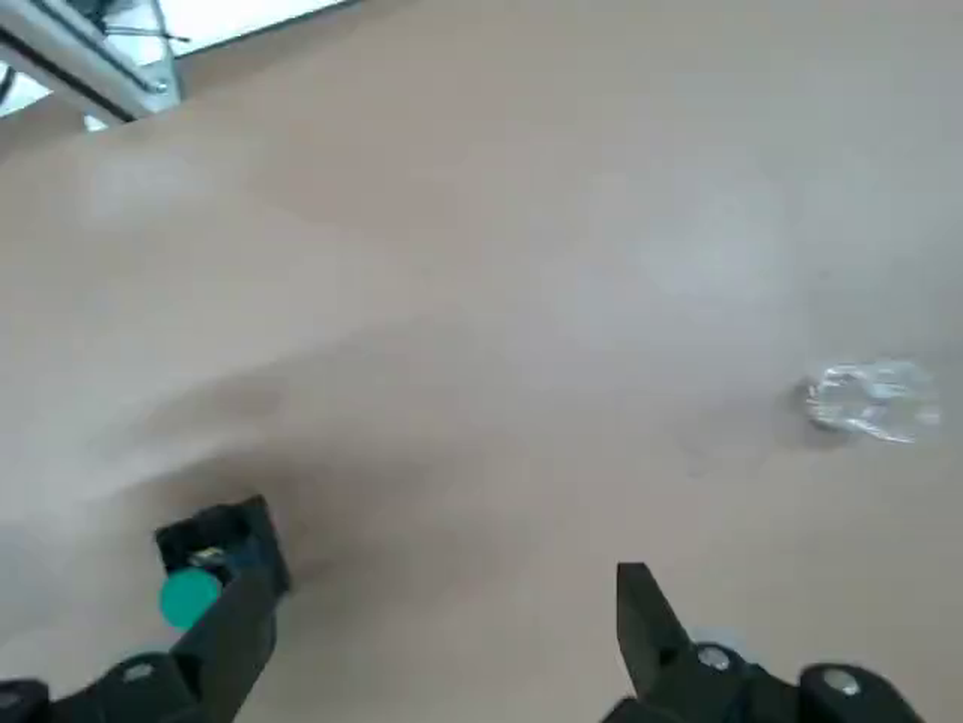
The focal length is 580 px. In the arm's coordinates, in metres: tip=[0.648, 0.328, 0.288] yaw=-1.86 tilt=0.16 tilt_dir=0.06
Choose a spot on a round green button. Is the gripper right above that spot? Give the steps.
Round green button: at (191, 588)
Spot straight below the gripper: (494, 450)
Error right in the picture: about -0.193 m
Error up in the picture: about -0.083 m
Picture right, in the arm's axes = (cos(yaw), sin(yaw)) = (cos(-1.86), sin(-1.86)) = (-0.285, -0.958)
Picture up, in the arm's axes = (-sin(yaw), cos(yaw)) = (0.958, -0.285)
Move = error right * picture right + error up * picture up = -0.193 * (-0.285, -0.958) + (-0.083) * (0.958, -0.285) = (-0.025, 0.209) m
New position = tip + move = (0.648, 0.328) + (-0.025, 0.209) = (0.623, 0.537) m
Length of the move = sqrt((-0.025)^2 + 0.209^2) = 0.210 m
Lined up (within 0.02 m)? 0.210 >= 0.02, so no
